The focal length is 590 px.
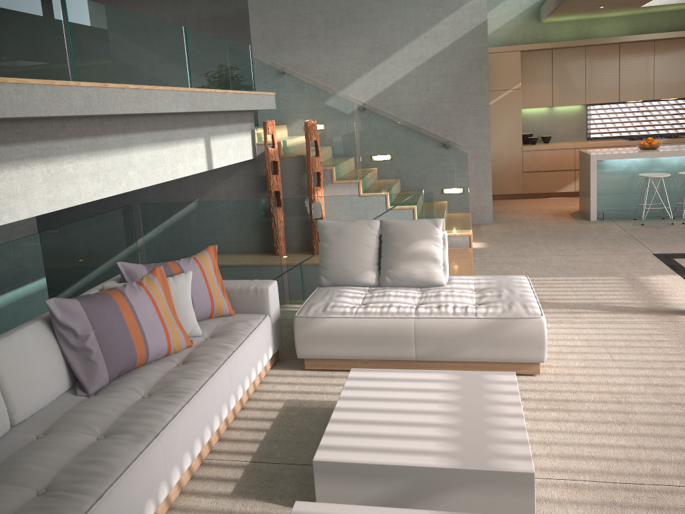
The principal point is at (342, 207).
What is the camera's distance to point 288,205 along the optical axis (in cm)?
520

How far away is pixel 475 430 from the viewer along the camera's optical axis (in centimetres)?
264

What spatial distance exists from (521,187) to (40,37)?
8225 millimetres

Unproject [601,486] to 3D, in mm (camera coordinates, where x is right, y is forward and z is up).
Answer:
(1132, 2582, -1220)

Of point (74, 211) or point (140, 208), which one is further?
point (74, 211)

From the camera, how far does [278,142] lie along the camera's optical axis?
7.22m

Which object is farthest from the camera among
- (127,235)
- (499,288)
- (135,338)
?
(127,235)

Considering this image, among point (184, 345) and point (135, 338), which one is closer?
point (135, 338)

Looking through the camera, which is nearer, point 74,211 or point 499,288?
point 499,288

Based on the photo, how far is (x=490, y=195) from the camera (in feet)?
27.0

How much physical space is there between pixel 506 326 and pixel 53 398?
8.25ft

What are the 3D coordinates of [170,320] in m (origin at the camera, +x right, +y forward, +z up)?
(-0.96, 3.32, -0.64)

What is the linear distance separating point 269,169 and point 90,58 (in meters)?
3.28

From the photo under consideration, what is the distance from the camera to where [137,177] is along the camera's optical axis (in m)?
4.62

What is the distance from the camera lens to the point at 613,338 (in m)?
4.14

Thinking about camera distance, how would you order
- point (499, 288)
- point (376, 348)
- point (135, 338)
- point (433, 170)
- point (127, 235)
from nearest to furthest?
point (135, 338) → point (376, 348) → point (499, 288) → point (127, 235) → point (433, 170)

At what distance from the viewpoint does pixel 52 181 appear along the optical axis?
367 cm

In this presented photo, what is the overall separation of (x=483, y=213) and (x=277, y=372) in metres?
5.06

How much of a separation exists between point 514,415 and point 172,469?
1.56 meters

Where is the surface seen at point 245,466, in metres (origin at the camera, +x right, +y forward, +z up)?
(-0.48, 2.91, -1.28)

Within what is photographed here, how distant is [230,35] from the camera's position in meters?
11.3

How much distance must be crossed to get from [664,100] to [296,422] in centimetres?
943

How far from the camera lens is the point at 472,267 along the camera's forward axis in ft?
20.2
